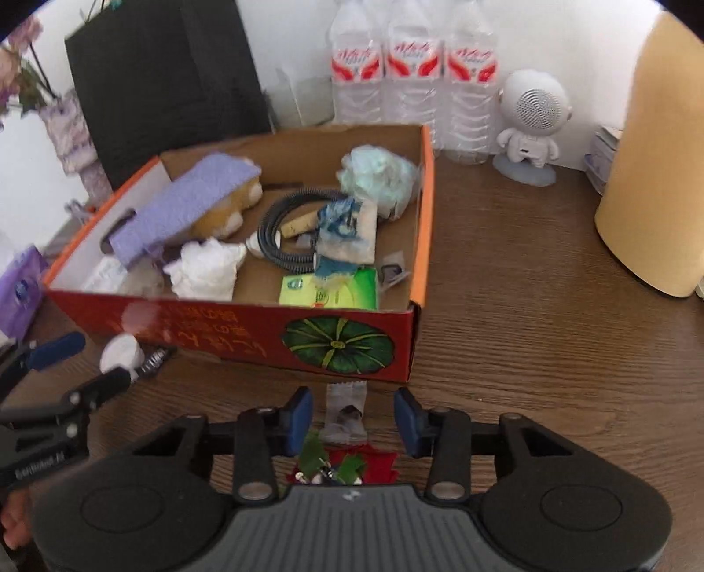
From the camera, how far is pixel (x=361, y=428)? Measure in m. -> 0.167
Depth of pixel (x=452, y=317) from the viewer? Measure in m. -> 0.212
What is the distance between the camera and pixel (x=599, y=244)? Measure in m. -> 0.240
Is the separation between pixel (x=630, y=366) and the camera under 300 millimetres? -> Yes
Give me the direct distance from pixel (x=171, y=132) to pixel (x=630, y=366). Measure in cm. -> 50.9
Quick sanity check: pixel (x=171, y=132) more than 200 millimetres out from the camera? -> Yes
